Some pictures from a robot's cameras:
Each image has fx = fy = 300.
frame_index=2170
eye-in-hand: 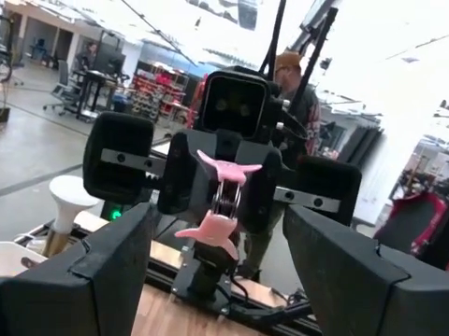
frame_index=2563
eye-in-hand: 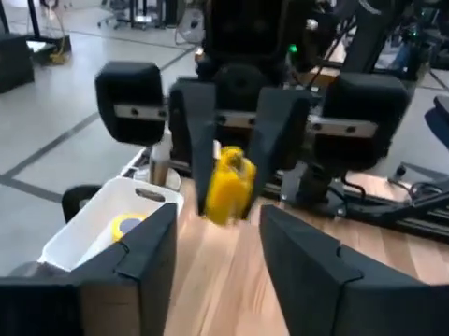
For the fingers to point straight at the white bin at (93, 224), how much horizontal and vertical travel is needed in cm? The offset is 17.3 cm to the left and 19.5 cm down.
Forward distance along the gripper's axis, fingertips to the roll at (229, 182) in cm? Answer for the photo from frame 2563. Roughly 2.6 cm ahead of the tips.
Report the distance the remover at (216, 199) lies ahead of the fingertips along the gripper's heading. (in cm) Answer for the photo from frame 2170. It's 2.2 cm.
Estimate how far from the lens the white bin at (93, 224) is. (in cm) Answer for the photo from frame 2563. 49.2 cm from the camera.
